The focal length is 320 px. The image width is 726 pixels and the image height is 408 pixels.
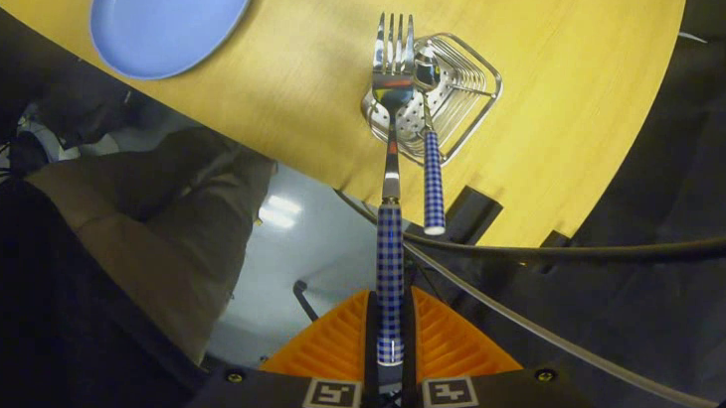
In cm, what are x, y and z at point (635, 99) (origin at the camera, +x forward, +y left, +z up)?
(26.4, -33.5, 13.3)

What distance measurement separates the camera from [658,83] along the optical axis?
0.249m

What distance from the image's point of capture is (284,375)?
7.5 centimetres

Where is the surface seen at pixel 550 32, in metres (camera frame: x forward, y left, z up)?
(0.239, -0.190, 0.196)

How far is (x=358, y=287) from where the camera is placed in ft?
3.851

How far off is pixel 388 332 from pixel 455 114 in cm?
24.0

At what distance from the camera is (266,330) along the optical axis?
1.305 metres

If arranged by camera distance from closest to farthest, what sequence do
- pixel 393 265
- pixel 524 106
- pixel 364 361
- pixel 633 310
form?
pixel 364 361, pixel 393 265, pixel 524 106, pixel 633 310

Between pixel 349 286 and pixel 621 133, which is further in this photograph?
pixel 349 286

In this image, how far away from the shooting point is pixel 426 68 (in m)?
0.253

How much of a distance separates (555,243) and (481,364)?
0.339 meters

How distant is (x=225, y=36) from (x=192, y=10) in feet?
0.192

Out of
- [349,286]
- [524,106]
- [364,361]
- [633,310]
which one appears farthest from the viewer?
[349,286]

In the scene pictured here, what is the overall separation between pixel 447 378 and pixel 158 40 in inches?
14.60

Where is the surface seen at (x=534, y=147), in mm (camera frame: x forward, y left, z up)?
(303, -183, 65)

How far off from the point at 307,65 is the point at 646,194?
0.559 m

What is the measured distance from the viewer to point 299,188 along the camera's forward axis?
0.990m

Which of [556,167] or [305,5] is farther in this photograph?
[556,167]

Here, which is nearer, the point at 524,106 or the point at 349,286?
the point at 524,106

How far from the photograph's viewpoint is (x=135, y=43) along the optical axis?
0.230 metres

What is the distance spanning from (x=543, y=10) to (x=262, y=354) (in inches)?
70.36

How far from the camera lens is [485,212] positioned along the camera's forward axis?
330 millimetres

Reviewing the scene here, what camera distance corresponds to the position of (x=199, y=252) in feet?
1.206
